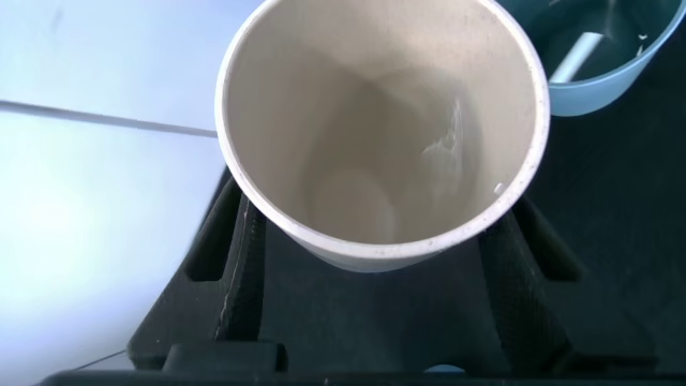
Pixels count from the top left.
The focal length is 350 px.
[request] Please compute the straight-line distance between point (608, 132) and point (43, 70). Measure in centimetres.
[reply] Approximately 38.8 centimetres.
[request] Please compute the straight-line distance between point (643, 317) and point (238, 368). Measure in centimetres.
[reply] Approximately 24.8 centimetres.
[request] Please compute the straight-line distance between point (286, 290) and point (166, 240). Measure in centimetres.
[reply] Approximately 18.3 centimetres.
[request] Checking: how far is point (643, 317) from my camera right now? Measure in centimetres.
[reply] About 20.4 centimetres from the camera.
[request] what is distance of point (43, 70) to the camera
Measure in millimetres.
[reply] 251 millimetres or so.
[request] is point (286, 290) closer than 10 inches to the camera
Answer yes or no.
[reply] No
